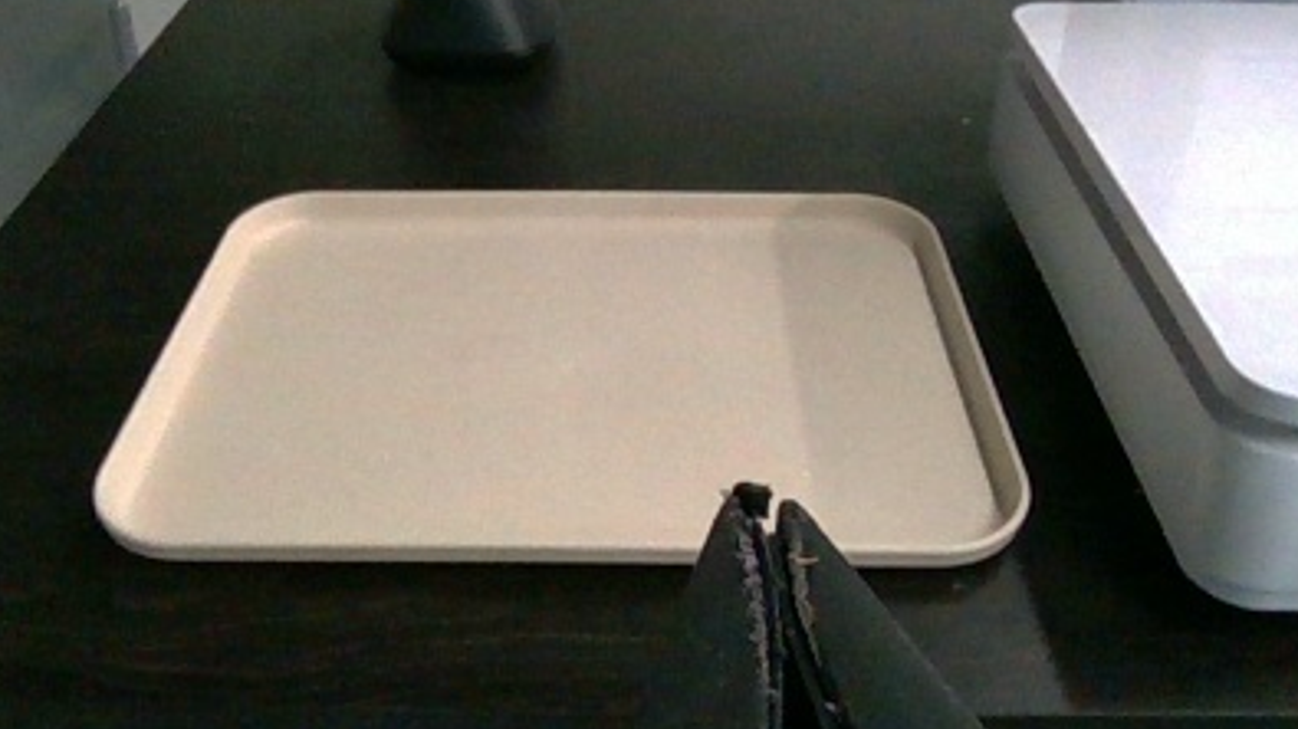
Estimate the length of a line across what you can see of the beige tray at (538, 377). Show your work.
Physical size ~ 29.8 cm
Edges: (153, 375), (988, 380)
Apparent size = sqrt((988 - 153)**2 + (380 - 375)**2) = 835 px
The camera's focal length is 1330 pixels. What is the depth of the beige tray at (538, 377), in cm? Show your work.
Depth = focal length * physical size / apparent size = 1330 * 29.8 / 835 = 47.5 cm
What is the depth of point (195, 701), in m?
0.373
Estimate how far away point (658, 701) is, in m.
0.077
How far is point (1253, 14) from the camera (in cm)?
56.8
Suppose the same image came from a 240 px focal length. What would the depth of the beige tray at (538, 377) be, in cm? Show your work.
Depth = focal length * physical size / apparent size = 240 * 29.8 / 835 = 8.6 cm
